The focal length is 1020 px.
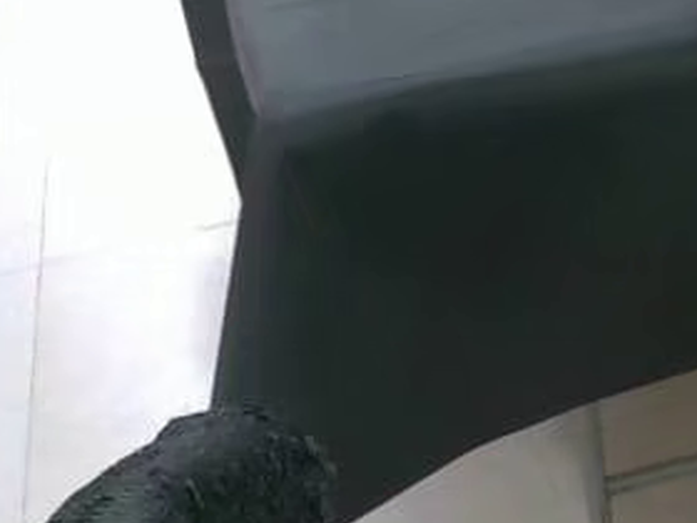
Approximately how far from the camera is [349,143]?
26.4 cm

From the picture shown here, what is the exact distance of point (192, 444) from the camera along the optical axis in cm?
8.7

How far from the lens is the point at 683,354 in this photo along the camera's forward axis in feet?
1.003

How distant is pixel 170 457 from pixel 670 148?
0.720 feet

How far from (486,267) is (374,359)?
42 millimetres

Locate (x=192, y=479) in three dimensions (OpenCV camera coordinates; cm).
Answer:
(-1.2, 1.7, 8.1)

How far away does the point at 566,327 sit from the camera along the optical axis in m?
0.295

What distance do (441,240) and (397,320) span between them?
2.7 cm

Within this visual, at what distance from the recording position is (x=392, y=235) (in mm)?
275

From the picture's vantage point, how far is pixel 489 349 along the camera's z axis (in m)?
0.295

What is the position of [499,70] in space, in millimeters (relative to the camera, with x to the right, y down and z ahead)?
(40, -50, 265)

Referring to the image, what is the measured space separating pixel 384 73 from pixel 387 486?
126 millimetres

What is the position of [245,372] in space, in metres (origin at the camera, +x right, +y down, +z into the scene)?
(-0.028, 0.032, 0.295)

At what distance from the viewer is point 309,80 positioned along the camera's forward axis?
0.275 metres

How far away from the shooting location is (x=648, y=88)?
0.266 metres

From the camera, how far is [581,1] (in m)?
0.290

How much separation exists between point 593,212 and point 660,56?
46 millimetres
